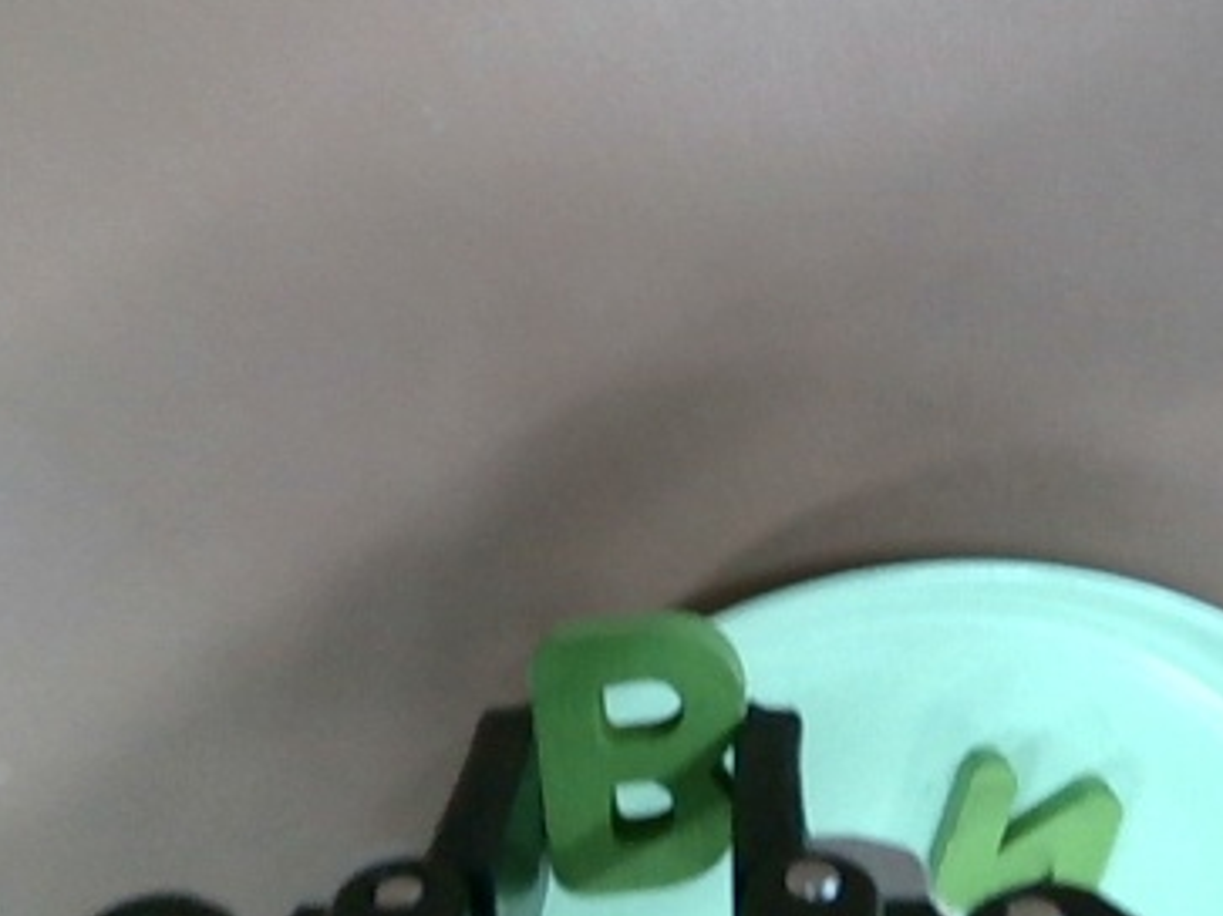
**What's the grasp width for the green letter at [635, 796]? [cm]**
2.1 centimetres.

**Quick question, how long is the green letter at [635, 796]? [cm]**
3.2 centimetres.

